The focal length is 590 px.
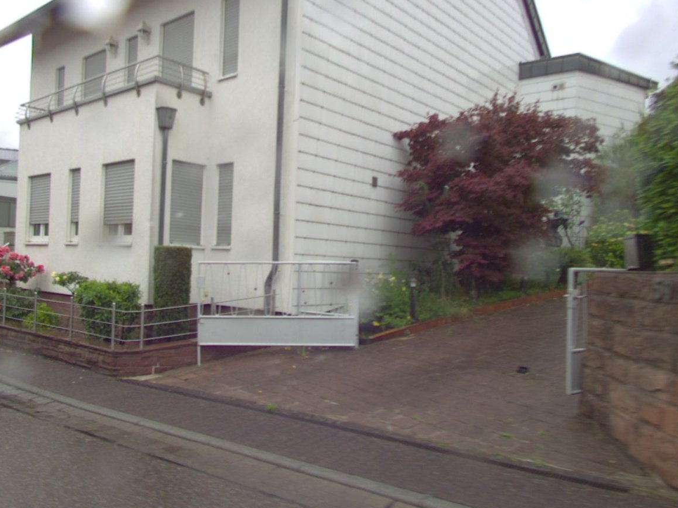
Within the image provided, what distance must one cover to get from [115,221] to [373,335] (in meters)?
5.01

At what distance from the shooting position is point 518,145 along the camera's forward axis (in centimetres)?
1121

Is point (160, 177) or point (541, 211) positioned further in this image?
point (541, 211)

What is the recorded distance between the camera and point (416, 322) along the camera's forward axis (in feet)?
31.5

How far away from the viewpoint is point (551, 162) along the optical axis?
11220 mm

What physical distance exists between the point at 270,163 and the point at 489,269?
4.26 m

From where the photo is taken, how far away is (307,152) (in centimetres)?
935

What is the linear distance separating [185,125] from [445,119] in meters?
4.95

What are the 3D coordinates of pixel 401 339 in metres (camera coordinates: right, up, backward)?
(0.92, -1.25, -9.05)

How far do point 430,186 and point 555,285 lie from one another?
3.48 metres

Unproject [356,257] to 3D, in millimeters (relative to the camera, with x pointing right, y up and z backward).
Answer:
(293, -57, -10523)

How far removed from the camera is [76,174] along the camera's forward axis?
36.3 ft

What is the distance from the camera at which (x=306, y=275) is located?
30.3 feet

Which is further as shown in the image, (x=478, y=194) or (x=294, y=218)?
(x=478, y=194)

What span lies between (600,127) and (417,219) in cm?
354

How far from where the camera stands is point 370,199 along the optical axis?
10.9 meters

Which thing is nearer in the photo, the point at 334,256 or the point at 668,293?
the point at 334,256

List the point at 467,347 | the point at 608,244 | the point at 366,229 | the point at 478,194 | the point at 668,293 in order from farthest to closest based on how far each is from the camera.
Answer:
1. the point at 608,244
2. the point at 668,293
3. the point at 366,229
4. the point at 478,194
5. the point at 467,347

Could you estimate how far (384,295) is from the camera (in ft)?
32.6

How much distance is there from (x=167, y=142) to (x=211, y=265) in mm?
2228

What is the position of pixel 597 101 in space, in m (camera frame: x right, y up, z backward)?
(6.56, 3.84, -16.23)

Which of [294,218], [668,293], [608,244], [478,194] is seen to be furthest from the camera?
[608,244]

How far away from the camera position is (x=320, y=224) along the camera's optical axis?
31.7ft
